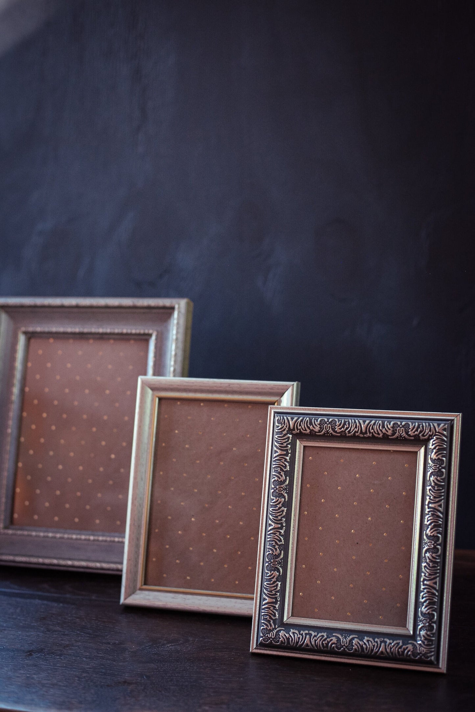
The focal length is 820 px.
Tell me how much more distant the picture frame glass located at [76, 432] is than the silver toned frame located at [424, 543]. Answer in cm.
20.1 cm
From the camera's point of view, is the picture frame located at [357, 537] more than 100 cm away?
nope
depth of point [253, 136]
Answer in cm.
91.0 cm
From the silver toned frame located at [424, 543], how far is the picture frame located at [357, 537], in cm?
4.9 cm
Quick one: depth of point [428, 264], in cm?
84.8 cm
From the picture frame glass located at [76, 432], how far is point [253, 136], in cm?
37.9 cm
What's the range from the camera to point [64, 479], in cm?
80.1 cm
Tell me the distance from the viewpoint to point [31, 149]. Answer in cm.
98.5 cm
